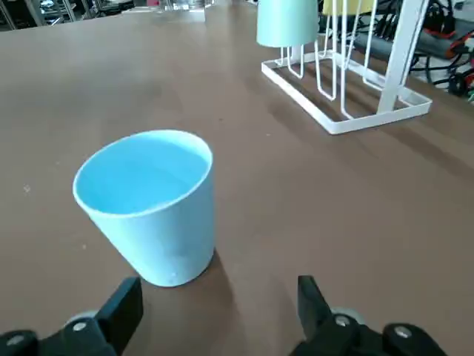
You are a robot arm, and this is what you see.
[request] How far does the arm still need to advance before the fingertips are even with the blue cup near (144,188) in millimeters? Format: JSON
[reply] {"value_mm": 49}
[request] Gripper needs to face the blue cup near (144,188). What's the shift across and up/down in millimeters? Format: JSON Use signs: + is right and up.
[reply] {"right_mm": -57, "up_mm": 43}
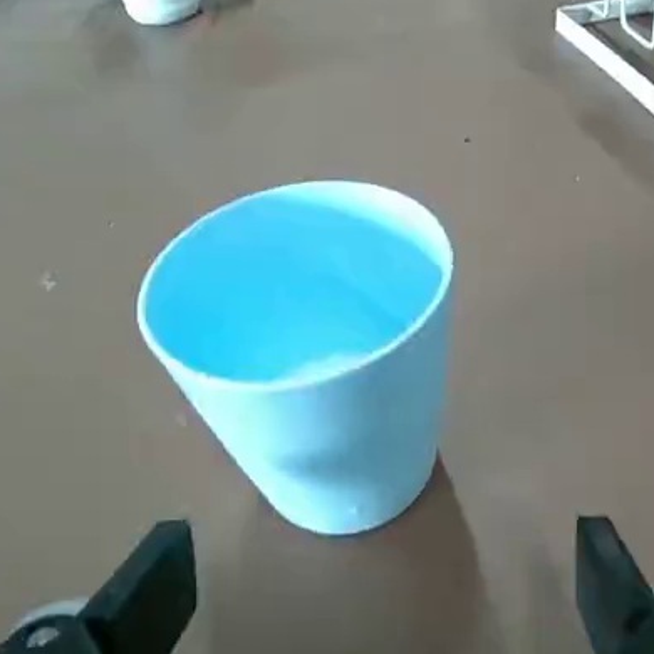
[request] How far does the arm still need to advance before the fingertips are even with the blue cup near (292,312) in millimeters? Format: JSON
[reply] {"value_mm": 50}
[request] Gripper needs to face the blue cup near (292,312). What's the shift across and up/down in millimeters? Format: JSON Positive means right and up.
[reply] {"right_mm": -33, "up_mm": 43}
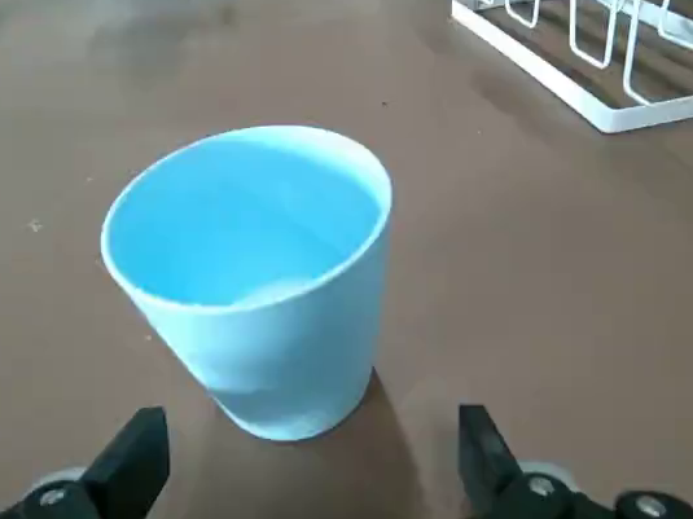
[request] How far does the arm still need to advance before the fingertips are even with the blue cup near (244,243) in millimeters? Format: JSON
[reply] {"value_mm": 25}
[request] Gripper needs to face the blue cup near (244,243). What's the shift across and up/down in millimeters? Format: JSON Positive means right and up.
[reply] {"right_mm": -27, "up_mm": 48}
